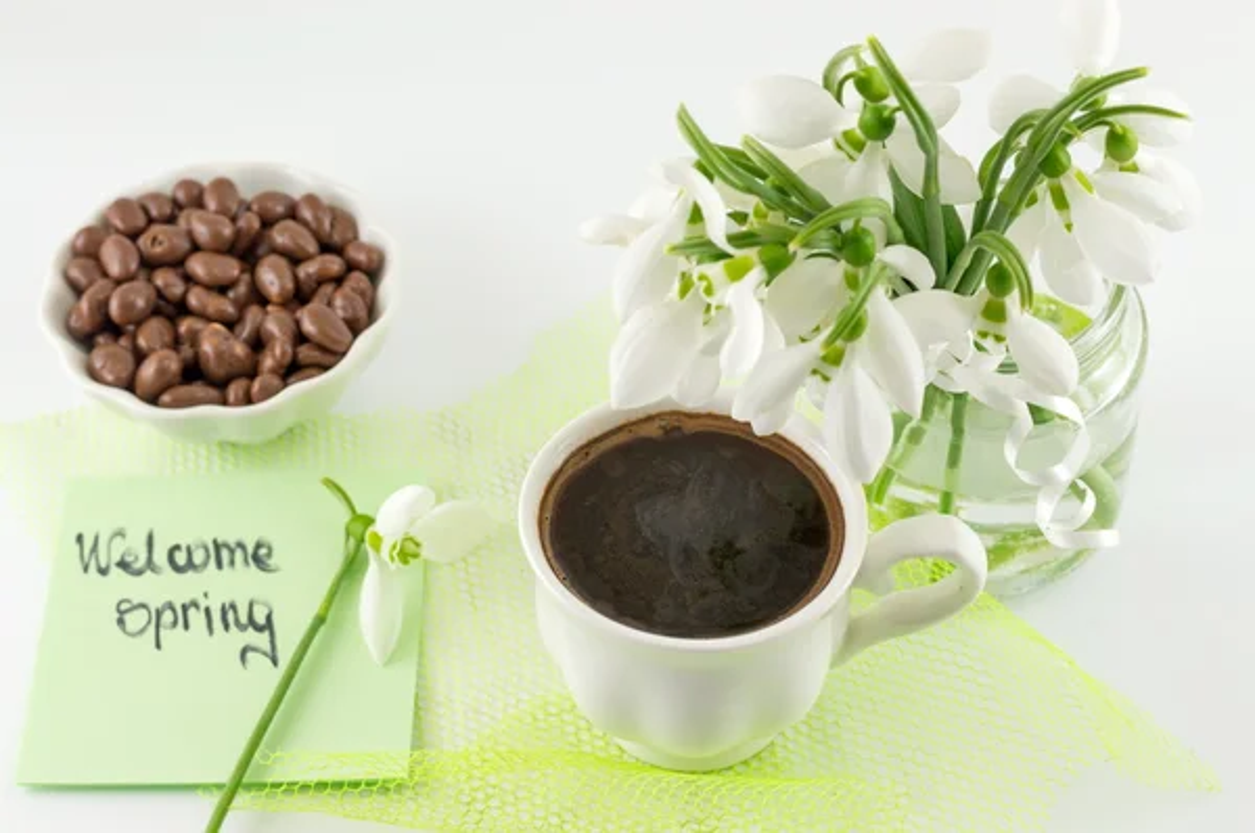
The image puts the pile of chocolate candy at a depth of 74 centimetres.
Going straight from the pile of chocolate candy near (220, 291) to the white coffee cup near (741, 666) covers 19 centimetres.
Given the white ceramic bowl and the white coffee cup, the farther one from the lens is the white ceramic bowl.
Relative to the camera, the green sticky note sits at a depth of 70 centimetres.
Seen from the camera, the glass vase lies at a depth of 67 centimetres.
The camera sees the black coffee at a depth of 64 centimetres.
